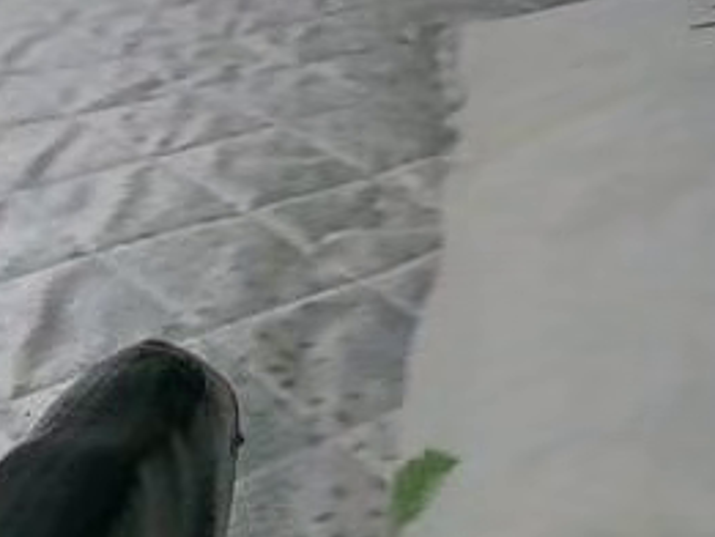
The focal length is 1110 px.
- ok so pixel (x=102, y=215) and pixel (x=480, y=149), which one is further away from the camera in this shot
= pixel (x=102, y=215)
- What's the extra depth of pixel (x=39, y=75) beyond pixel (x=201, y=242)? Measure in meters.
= 0.229
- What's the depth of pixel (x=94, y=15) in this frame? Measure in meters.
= 1.021
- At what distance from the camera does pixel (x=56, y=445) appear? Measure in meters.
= 0.080
